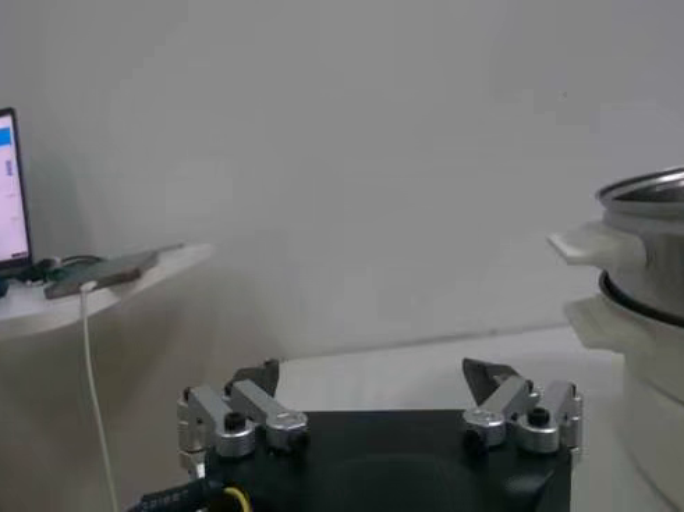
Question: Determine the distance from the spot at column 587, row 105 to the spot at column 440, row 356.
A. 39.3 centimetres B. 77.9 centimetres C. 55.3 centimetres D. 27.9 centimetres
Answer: A. 39.3 centimetres

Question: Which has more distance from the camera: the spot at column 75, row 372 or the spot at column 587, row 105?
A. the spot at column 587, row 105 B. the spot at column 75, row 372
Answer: B. the spot at column 75, row 372

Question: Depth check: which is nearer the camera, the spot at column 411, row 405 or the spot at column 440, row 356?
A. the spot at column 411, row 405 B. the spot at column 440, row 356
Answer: A. the spot at column 411, row 405

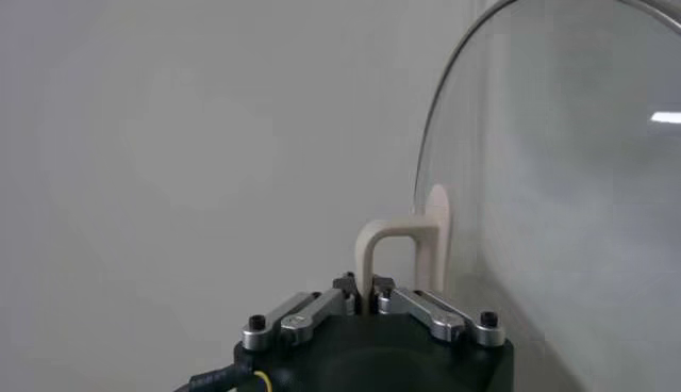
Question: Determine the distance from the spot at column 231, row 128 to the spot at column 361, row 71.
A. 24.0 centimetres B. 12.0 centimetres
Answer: A. 24.0 centimetres

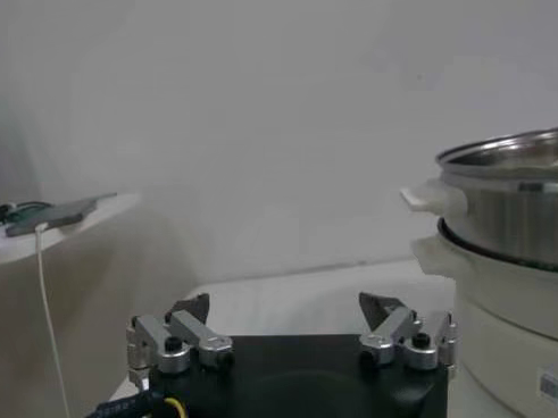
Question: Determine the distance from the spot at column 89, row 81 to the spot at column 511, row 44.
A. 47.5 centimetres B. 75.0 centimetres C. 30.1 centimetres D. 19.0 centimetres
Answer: B. 75.0 centimetres

